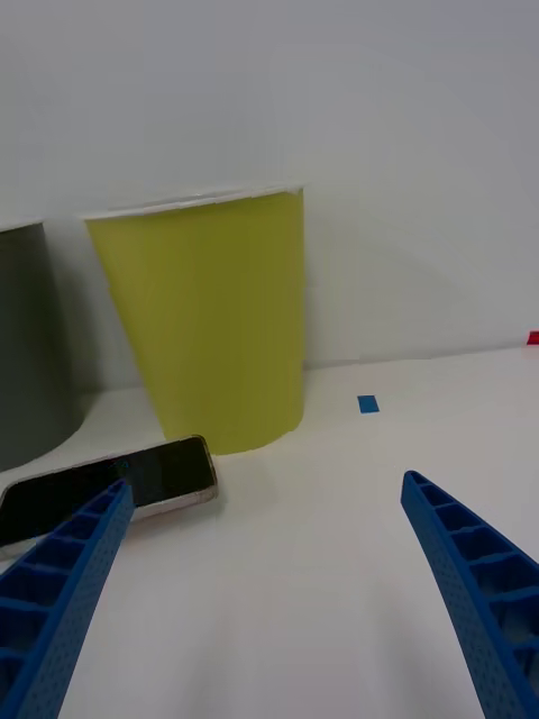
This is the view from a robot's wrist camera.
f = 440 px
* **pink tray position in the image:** No pink tray visible.
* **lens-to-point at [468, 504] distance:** 32.1 centimeters.
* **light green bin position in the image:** [209, 320]
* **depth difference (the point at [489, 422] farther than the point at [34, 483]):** 6.3 centimeters.
